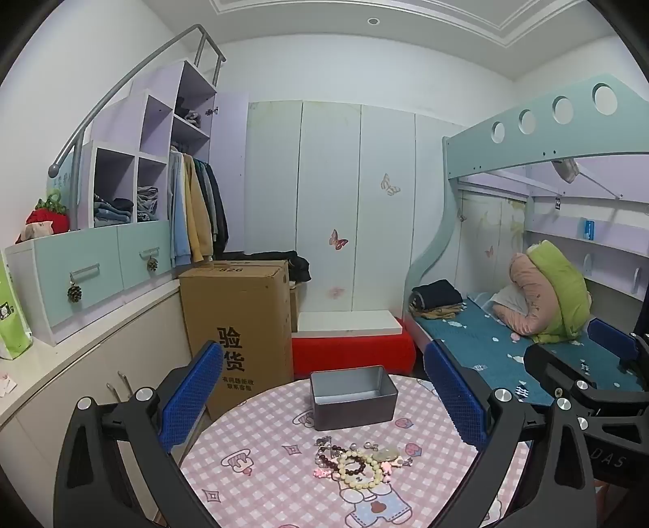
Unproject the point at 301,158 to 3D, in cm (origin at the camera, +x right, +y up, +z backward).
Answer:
(-16.5, 76.0, -154.7)

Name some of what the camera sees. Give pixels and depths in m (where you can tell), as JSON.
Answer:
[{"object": "pink checked cloth", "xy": [252, 496]}, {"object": "open grey metal tin", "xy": [352, 398]}, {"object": "tall cardboard box", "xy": [239, 328], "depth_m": 0.993}, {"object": "white board", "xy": [348, 323], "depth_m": 1.578}]

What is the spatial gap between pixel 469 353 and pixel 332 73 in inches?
79.04

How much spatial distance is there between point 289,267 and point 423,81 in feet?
5.74

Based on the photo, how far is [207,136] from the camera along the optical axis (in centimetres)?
135.1

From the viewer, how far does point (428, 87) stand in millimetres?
1443

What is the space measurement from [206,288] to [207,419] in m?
0.79

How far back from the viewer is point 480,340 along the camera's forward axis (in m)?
1.18

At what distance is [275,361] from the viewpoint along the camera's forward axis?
1039mm

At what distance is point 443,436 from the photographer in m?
0.33

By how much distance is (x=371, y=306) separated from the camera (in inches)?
70.74

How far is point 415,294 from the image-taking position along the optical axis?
1.62m

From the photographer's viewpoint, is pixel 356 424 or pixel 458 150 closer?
pixel 356 424

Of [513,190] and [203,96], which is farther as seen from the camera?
[513,190]

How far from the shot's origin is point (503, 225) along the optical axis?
1.68 m

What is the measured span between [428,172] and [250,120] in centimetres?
131.6

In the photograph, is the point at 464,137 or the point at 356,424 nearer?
the point at 356,424

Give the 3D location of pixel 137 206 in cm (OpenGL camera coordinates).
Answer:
(-81.3, 28.5, -82.8)
